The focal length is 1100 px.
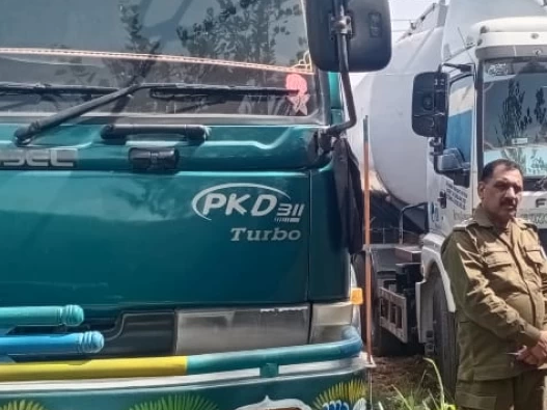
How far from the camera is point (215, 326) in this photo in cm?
350

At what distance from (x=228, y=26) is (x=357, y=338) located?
45.1 inches

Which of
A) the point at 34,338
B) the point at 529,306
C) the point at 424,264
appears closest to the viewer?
the point at 34,338

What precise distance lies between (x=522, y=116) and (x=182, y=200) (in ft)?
12.4

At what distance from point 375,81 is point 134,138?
785 cm

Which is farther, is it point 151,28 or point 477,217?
point 477,217

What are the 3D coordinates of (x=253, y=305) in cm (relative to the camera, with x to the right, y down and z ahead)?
(-6, 32, 353)

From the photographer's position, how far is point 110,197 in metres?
3.48

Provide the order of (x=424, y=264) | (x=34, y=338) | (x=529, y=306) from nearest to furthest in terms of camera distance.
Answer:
1. (x=34, y=338)
2. (x=529, y=306)
3. (x=424, y=264)

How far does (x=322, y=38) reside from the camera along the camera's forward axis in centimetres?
370

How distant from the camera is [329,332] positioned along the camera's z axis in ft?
11.9

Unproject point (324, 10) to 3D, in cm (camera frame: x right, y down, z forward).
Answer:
(17, -64, 369)

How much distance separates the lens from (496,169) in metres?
4.64

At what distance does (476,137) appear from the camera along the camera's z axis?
6.77 m

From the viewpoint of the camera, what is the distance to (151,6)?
3.82m

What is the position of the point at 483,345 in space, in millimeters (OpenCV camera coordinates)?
(880, 589, 4544)

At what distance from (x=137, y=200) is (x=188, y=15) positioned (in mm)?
723

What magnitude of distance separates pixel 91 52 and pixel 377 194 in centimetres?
713

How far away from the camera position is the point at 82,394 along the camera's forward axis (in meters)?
3.31

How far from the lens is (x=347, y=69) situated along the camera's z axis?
3701 mm

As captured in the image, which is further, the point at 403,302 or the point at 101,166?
the point at 403,302

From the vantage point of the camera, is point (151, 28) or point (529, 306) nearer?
point (151, 28)

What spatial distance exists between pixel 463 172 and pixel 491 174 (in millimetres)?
2307
